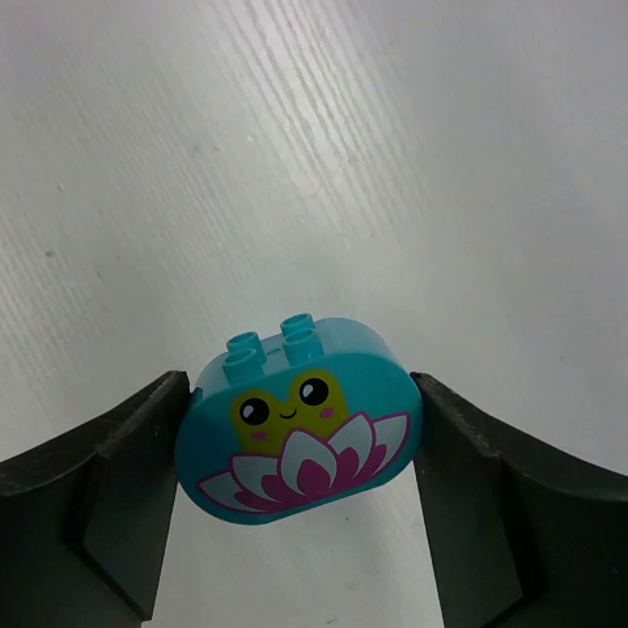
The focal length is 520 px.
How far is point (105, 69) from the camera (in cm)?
19.2
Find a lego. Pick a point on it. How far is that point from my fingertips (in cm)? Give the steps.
Where the fingertips would meet: at (296, 384), depth ~ 14.9 cm
Lego: at (305, 415), depth ~ 12.3 cm
Forward = object depth - fingertip depth = 12.3 - 14.9 = -2.6 cm
Right of the fingertips ~ 0.2 cm
Down from the fingertips ~ 0.4 cm
Straight-line distance = sqrt(forward**2 + right**2 + down**2) = sqrt((-2.6)**2 + 0.2**2 + 0.4**2) = 2.6 cm
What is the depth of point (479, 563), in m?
0.085
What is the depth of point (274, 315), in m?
0.199
